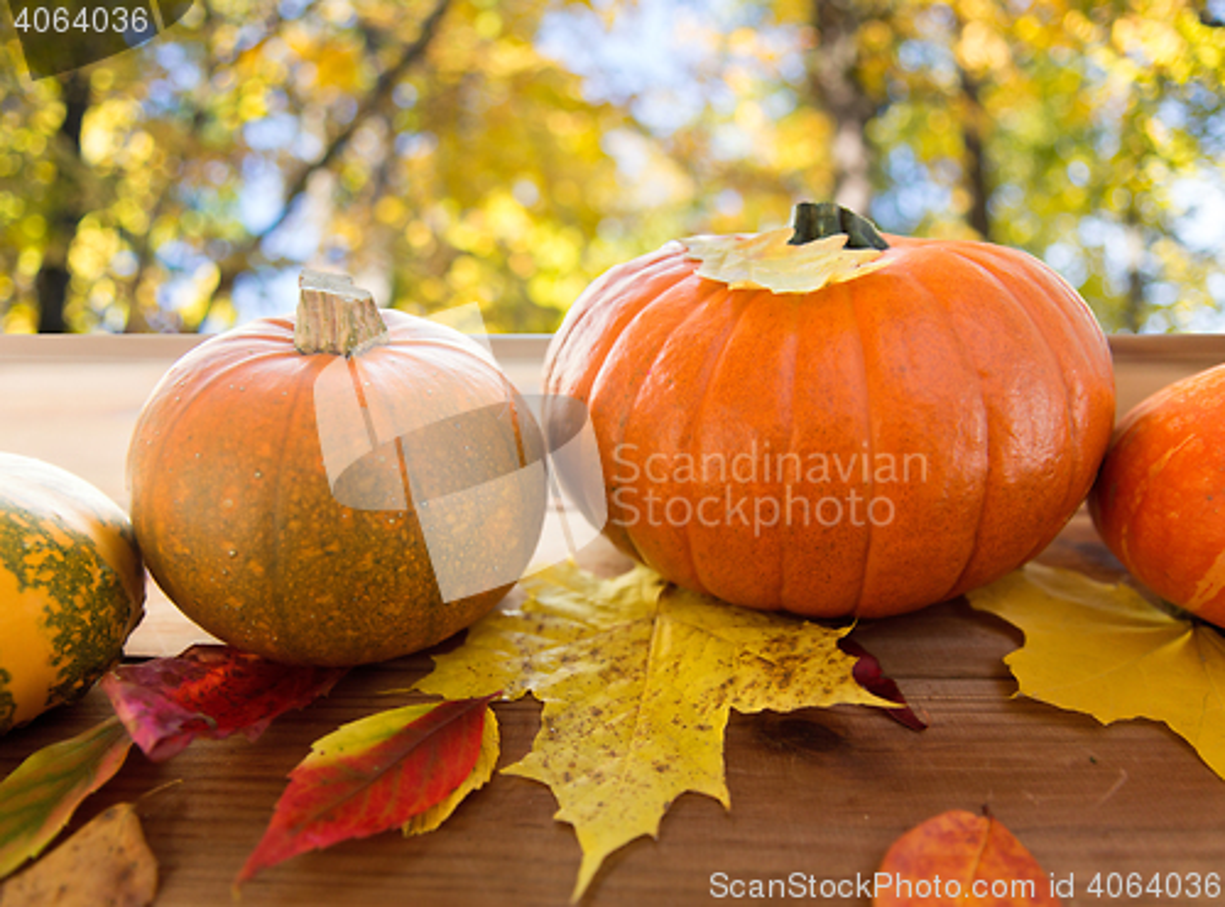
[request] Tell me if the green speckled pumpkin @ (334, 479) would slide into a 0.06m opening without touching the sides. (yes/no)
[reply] No
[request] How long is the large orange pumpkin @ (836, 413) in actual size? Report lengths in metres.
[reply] 0.22m
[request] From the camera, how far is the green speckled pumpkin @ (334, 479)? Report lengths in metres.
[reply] 0.34m
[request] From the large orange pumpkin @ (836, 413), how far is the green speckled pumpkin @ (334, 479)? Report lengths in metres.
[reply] 0.18m
